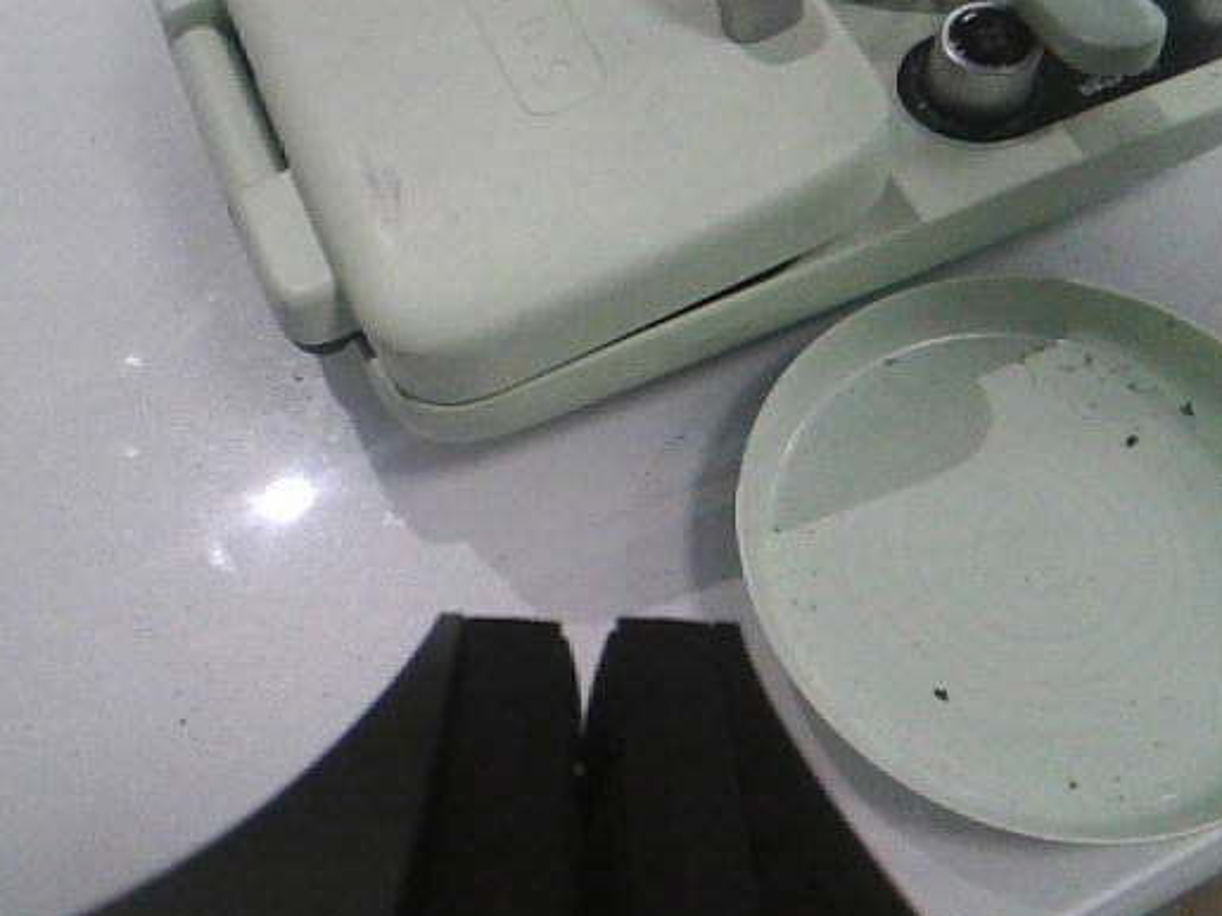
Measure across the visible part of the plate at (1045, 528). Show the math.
True size ≈ 18.2 cm
Edge pixels: (1042, 281), (1042, 836)
Size in the image = 836 - 281 = 555 px
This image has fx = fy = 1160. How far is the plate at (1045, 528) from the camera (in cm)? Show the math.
Depth = focal length · true size / size in the image = 1160 · 18.2 / 555 = 38.0 cm
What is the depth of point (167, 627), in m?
0.377
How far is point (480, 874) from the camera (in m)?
0.080
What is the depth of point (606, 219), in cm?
32.3
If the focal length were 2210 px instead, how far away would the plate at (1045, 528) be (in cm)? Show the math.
Depth = focal length · true size / size in the image = 2210 · 18.2 / 555 = 72.5 cm
